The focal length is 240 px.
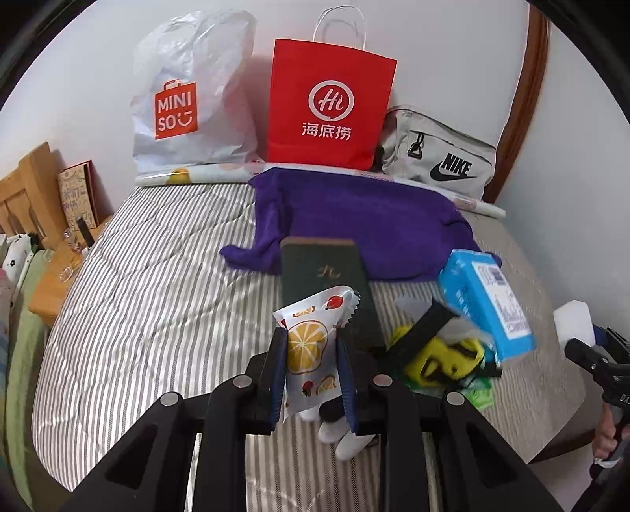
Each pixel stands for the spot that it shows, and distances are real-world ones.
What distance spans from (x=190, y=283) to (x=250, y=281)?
0.07 metres

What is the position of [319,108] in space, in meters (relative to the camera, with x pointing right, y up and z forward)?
(0.015, 0.310, 0.378)

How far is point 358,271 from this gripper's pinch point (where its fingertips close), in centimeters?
10.6

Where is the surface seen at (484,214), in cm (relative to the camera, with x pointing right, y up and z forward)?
(45.6, 15.7, 50.5)

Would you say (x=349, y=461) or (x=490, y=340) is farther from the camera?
(x=490, y=340)

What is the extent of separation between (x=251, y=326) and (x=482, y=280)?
0.28 metres

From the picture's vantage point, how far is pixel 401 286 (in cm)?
30.1

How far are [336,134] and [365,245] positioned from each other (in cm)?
25.5

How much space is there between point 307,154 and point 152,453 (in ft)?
1.66

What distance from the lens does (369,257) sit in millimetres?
274

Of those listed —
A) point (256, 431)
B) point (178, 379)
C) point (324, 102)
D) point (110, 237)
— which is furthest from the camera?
point (324, 102)

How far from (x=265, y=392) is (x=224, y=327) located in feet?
0.56

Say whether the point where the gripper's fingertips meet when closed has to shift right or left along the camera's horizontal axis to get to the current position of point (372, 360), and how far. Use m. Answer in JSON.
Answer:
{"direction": "right", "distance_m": 0.025}

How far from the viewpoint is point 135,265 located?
0.854 ft

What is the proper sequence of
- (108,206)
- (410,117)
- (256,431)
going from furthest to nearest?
1. (108,206)
2. (410,117)
3. (256,431)

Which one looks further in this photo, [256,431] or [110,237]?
[110,237]

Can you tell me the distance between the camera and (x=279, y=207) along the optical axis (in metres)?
0.31

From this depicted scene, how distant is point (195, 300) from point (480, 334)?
11.83 inches

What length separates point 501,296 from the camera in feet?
0.76

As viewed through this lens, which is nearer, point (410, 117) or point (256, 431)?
point (256, 431)

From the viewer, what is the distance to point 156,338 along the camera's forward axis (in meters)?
0.21

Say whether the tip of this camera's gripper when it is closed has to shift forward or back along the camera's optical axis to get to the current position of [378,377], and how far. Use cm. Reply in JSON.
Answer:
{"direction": "back", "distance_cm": 5.0}

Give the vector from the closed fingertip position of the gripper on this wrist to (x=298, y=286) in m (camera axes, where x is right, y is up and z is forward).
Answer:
(-0.010, 0.024, 0.068)

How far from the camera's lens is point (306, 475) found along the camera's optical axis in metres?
0.15

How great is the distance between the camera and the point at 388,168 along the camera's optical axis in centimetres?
50.1

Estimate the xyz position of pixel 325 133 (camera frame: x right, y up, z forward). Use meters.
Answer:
(0.027, 0.275, 0.419)

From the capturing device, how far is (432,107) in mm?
475
